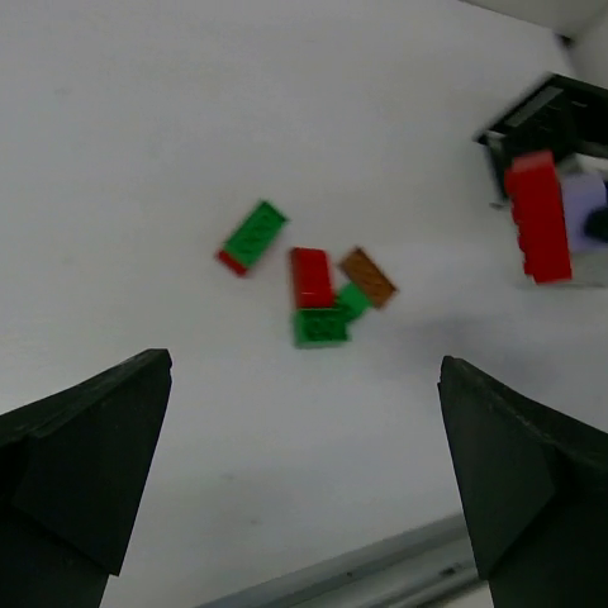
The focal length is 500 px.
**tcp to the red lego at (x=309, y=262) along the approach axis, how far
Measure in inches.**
9.4 inches

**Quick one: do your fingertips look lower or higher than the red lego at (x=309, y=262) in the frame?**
lower

